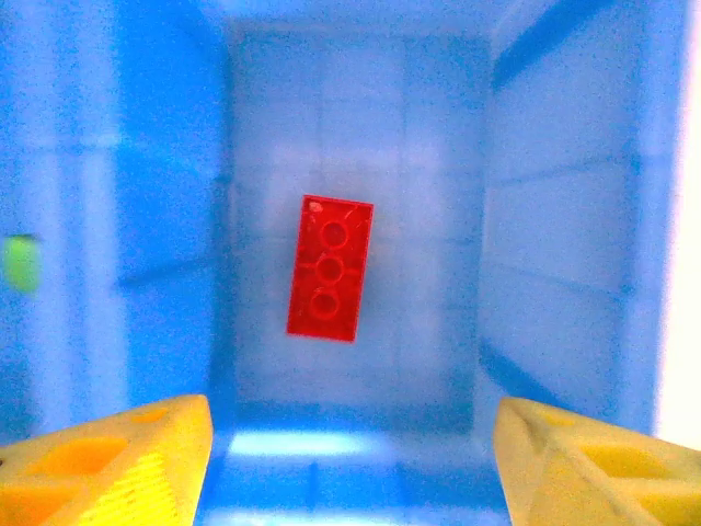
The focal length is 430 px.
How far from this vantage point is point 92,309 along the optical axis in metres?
0.11

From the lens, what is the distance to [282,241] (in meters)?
0.22

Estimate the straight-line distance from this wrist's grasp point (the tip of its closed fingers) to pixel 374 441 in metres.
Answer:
0.15

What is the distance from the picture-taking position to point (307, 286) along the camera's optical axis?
196 mm

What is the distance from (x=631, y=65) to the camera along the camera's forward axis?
0.12 m

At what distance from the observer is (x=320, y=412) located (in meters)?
0.23

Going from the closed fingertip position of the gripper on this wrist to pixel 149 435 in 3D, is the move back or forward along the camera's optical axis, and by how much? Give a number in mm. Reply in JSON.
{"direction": "back", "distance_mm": 22}

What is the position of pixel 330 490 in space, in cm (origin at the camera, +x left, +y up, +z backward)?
(0.8, -10.2, -19.1)

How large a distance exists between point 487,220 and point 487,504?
129mm

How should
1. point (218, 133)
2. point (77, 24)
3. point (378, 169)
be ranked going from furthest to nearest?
point (378, 169)
point (218, 133)
point (77, 24)

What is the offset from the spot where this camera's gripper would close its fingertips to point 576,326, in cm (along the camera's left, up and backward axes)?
(-7.3, 1.3, -4.6)

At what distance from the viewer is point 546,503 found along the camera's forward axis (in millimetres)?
72

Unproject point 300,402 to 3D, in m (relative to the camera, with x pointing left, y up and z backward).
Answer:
(0.025, -0.074, -0.228)

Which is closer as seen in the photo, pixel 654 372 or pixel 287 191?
pixel 654 372

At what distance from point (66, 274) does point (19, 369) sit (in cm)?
15.6

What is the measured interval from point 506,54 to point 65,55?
170 millimetres

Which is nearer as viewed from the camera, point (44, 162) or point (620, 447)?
point (620, 447)

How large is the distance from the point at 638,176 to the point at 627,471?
77mm

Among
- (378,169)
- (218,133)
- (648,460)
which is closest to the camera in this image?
(648,460)

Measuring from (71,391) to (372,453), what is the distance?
151 mm

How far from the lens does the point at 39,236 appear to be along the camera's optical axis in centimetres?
11.1

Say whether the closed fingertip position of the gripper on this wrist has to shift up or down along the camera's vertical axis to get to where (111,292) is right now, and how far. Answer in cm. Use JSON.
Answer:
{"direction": "up", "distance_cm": 2.6}

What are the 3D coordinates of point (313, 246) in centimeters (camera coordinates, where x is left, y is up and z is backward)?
(1.6, 0.8, -19.5)

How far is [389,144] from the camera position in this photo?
21.5 centimetres

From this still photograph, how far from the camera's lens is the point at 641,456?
0.07m

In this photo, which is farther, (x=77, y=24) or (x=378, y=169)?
(x=378, y=169)
